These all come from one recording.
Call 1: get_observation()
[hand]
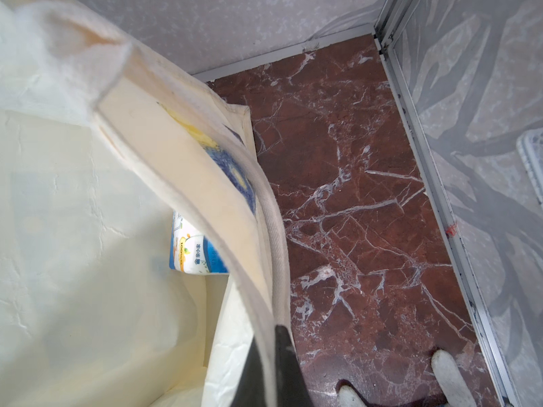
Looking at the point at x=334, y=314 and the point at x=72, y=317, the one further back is the point at x=334, y=314.
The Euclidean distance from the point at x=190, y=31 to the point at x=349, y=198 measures 34.1 cm.
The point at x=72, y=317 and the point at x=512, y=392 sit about 57.9 cm from each other.
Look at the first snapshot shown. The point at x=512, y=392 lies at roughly 33.3 cm from the camera.
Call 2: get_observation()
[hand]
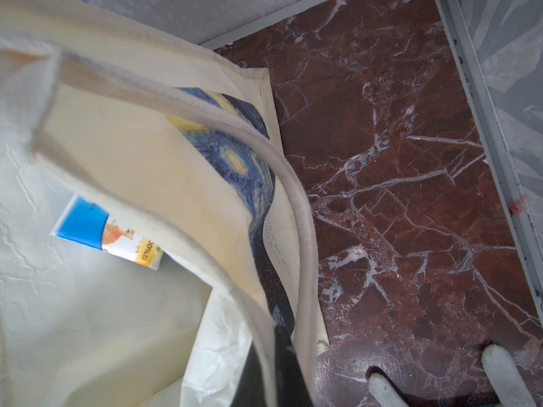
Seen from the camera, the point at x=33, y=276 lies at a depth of 23.4 cm.
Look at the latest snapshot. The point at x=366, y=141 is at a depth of 31.2 cm.
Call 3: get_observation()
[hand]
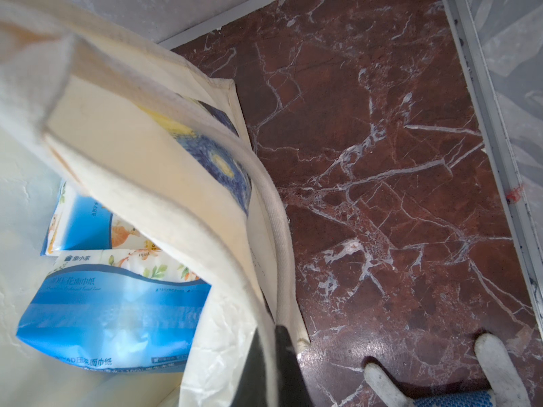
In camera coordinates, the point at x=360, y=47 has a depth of 30.2 cm.
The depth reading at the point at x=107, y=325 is 16.3 cm.
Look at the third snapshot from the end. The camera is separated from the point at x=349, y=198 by 35.1 cm.
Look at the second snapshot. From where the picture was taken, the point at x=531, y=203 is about 30.7 cm away.
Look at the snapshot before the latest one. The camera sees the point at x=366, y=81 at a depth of 31.7 cm.
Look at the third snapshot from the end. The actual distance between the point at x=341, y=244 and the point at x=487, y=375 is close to 24.8 cm.
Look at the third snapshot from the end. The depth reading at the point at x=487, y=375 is 30.9 cm.
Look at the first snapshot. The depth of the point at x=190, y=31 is 35.1 cm.
